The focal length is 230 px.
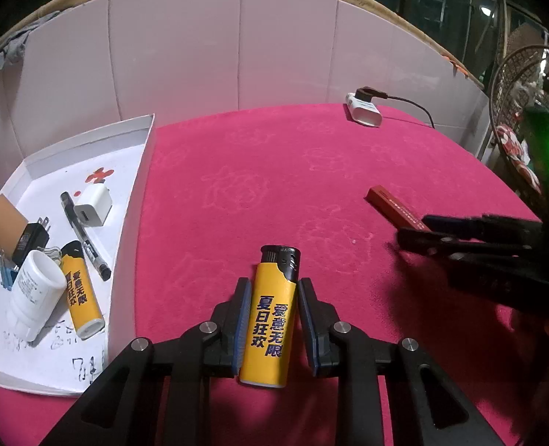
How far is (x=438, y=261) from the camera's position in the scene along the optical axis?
160mm

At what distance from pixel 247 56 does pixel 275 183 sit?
252mm

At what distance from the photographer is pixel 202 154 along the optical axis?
24.5 cm

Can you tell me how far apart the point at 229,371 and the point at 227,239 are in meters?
0.11

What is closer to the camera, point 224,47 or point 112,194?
point 112,194

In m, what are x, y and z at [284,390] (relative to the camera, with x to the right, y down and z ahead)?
(0.005, 0.088, 0.095)

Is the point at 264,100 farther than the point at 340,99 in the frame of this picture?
No

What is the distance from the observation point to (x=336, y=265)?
15.4 centimetres

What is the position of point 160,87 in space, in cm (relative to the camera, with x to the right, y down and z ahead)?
(-16.9, -20.5, 26.5)

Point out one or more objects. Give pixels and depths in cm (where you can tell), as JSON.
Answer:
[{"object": "white charger cube", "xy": [93, 206], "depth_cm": 14.3}, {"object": "red bar", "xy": [390, 204], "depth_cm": 18.7}, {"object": "pen", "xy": [86, 237], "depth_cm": 14.0}, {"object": "white tray", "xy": [143, 145]}, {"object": "white bottle", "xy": [36, 292]}, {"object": "black plug", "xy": [31, 241]}]

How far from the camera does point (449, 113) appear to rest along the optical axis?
0.72m

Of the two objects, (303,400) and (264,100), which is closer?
(303,400)

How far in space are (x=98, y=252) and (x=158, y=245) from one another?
0.05m

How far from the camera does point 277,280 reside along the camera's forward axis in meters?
0.12

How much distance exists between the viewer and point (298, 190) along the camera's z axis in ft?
0.69

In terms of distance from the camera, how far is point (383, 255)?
0.16 m

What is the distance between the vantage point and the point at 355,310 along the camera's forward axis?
0.427ft

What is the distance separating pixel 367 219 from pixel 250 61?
0.31 meters
